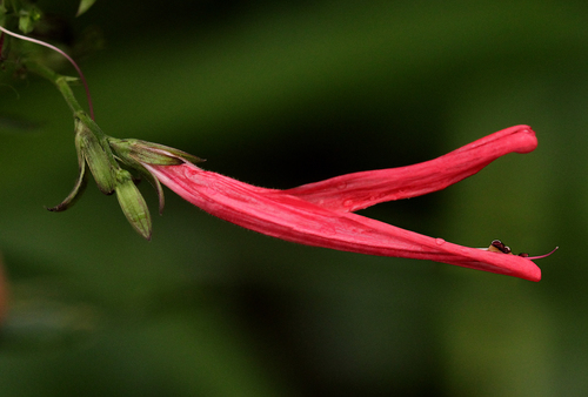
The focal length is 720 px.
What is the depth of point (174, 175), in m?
0.083
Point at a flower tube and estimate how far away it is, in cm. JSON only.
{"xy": [356, 193], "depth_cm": 8.2}
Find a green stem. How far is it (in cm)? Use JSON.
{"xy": [57, 82], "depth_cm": 8.4}
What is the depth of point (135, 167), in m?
0.082
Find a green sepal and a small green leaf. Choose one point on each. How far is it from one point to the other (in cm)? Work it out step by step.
Green sepal: at (151, 153), depth ≈ 8.2 cm
Small green leaf: at (95, 157), depth ≈ 8.0 cm
Offset across the image ≈ 0.6 cm
Depth offset = 8.2 - 8.0 = 0.2 cm
Total distance = sqrt(offset across the image^2 + depth offset^2) = sqrt(0.6^2 + 0.2^2) = 0.6 cm
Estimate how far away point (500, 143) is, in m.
0.078
